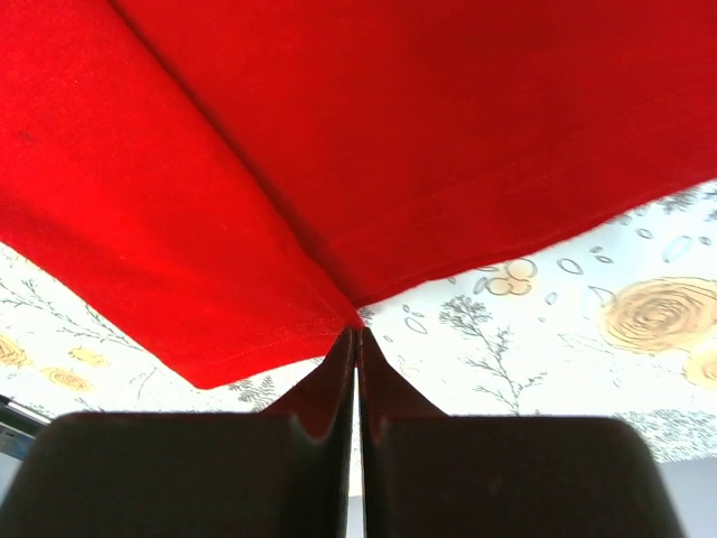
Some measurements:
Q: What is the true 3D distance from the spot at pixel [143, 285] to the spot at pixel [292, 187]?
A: Close to 78 mm.
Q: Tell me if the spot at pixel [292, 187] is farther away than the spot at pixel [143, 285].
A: no
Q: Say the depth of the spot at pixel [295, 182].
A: Looks like 126 mm.
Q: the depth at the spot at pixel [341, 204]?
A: That's 129 mm.
